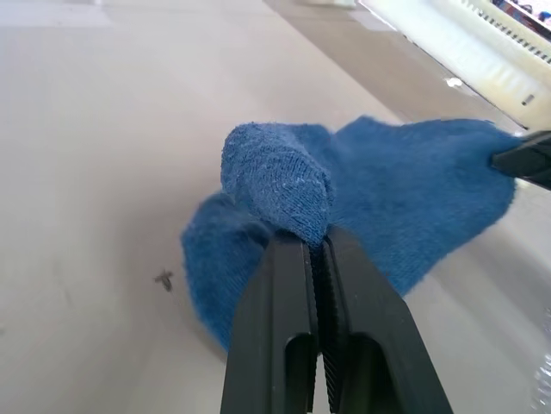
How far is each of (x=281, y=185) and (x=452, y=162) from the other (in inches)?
4.69

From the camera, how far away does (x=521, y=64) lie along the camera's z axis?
0.277 m

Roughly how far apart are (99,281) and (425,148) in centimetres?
15.9

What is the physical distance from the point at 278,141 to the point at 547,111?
307mm

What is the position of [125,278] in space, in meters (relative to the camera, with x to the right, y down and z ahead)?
(-0.055, 0.026, 0.124)

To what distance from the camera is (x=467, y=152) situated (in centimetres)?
17.0

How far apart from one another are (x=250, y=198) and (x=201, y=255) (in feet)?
0.105

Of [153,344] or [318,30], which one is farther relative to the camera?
[318,30]

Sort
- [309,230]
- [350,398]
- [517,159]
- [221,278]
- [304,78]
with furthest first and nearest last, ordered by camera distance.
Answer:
[304,78] → [517,159] → [221,278] → [309,230] → [350,398]

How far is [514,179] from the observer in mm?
171

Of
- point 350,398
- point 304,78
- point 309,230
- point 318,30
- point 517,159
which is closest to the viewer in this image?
point 350,398

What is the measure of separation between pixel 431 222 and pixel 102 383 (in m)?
0.136

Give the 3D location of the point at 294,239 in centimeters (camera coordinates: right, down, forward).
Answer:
(0.5, 0.8, 8.6)

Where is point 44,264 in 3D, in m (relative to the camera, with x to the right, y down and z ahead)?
(-0.080, 0.020, 0.117)

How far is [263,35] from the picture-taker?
321 mm

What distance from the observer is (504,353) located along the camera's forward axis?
176 mm

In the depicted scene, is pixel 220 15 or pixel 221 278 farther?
pixel 220 15

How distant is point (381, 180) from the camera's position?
0.504ft

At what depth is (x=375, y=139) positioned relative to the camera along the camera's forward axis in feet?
0.582

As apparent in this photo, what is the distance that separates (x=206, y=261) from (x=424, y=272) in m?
0.086

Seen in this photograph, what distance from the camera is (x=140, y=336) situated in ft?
0.373

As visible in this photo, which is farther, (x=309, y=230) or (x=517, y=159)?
(x=517, y=159)

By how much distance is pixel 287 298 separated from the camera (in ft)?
0.212
